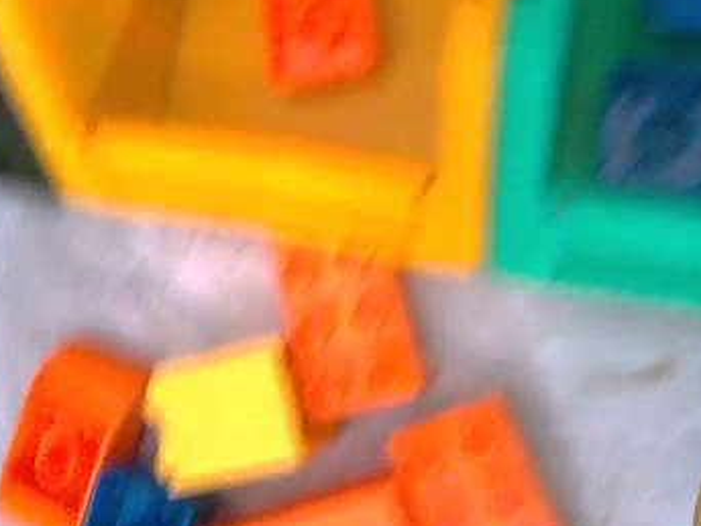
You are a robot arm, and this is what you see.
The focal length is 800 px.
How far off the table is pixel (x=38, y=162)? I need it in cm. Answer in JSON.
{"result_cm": 4.1}
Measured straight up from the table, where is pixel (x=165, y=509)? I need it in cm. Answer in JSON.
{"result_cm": 2.1}
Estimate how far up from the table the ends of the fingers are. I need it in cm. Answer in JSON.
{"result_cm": 13.5}
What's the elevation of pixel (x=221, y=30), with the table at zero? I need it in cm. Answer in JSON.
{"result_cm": 0.0}
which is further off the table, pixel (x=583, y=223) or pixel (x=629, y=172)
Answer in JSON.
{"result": "pixel (x=583, y=223)"}
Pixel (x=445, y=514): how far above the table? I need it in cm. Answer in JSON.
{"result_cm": 2.1}
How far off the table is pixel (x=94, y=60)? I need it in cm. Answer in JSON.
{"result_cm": 4.4}
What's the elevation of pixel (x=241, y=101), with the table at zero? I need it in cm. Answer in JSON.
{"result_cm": 0.0}
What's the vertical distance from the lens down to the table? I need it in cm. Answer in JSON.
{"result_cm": 22.7}
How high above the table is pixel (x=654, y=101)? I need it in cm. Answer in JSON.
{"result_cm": 2.1}
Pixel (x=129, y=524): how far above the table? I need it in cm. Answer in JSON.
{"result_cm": 2.1}
